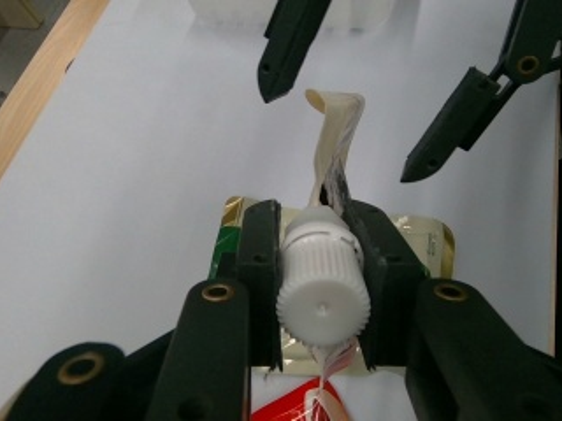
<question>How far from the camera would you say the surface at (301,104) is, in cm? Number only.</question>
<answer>35.9</answer>
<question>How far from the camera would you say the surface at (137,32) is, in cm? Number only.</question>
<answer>43.6</answer>
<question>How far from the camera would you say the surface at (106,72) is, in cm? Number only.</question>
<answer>41.8</answer>
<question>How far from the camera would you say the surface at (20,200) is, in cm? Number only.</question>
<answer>36.6</answer>
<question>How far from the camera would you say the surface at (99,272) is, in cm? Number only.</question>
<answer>32.2</answer>
